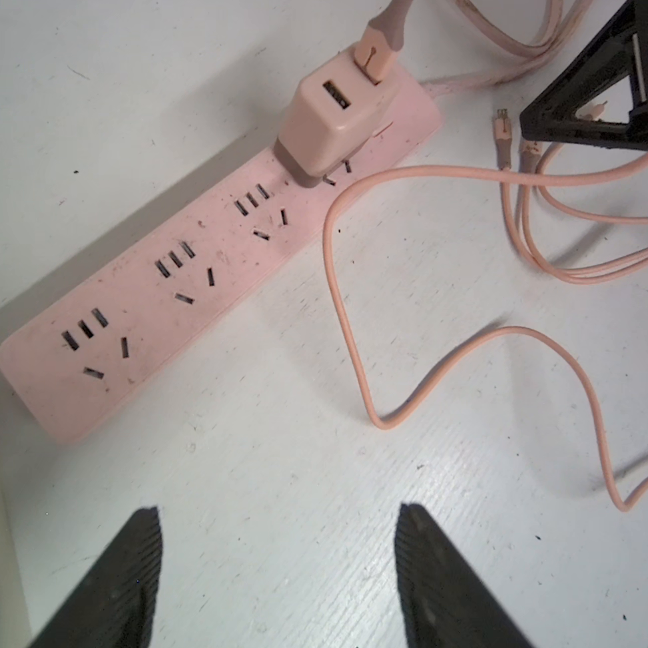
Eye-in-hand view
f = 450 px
Q: whats the distance to the pink charger at column 333, row 124 from the gripper fingers
[A] 4.3 cm
[B] 7.3 cm
[C] 12.6 cm
[D] 2.5 cm
A: C
Q: whats the distance to the pink power strip at column 204, row 268 from the gripper fingers
[A] 1.7 cm
[B] 5.9 cm
[C] 11.0 cm
[D] 3.2 cm
A: C
